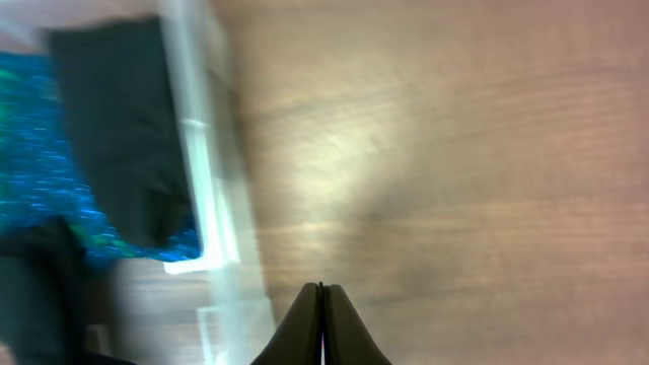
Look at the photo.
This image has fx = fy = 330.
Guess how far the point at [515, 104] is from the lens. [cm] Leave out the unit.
30.8
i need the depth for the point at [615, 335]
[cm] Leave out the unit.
29.4
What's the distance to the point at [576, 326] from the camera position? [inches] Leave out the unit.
11.7
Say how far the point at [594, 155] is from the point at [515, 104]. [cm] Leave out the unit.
8.5
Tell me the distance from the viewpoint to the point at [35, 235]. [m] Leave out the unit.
0.295
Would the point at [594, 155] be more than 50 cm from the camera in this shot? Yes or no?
no
